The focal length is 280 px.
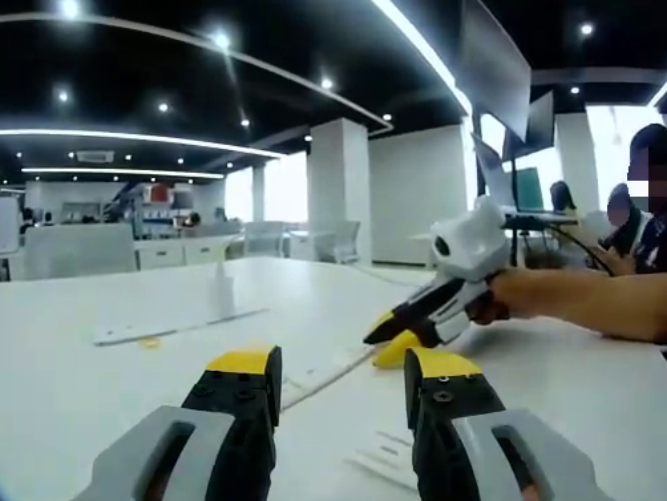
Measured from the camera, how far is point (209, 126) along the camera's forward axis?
4.239 metres

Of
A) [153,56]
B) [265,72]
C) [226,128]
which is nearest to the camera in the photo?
[153,56]

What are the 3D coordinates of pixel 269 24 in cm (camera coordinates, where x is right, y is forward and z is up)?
(-65.7, 206.8, 220.6)

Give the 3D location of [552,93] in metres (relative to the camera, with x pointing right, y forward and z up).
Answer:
(1.360, 1.148, 0.952)

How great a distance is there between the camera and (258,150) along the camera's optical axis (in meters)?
5.389

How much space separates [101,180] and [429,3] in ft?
22.834

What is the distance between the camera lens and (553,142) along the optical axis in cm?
113.0

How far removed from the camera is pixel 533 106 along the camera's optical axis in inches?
49.36

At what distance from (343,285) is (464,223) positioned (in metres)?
0.433

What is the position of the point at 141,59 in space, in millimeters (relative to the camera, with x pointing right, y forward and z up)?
(-2205, 2066, 2107)

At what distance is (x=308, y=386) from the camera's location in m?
0.249

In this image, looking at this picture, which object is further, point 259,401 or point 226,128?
point 226,128

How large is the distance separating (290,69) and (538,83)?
3290mm

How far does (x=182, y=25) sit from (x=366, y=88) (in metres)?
2.616

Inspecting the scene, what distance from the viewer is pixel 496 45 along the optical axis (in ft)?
2.058

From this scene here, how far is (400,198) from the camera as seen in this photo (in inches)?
193.96

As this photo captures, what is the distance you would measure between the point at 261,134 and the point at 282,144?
2.101 ft

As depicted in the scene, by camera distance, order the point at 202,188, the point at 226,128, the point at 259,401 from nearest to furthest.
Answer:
the point at 259,401
the point at 226,128
the point at 202,188

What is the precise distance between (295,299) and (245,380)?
0.471m

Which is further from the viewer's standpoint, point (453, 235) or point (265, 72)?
point (265, 72)

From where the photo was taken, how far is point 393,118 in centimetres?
452.0

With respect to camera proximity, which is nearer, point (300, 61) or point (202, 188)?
point (300, 61)

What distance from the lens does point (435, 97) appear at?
3.710 metres
